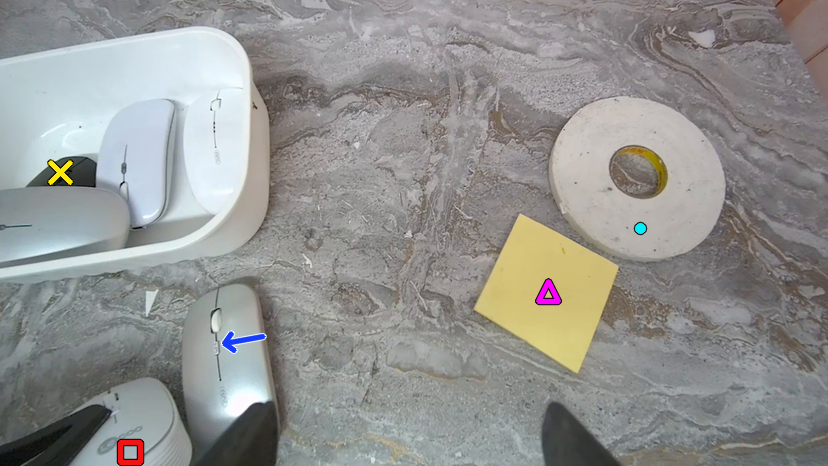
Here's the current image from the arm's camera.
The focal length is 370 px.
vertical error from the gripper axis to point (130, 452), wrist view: 10.6 centimeters down.
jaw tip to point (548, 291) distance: 19.0 centimeters.
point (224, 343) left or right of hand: Left.
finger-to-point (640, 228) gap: 24.3 centimeters.
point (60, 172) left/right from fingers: 28.7 centimeters to the left.
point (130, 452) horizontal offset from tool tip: 14.9 centimeters to the left.
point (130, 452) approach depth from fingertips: 5.8 centimeters.
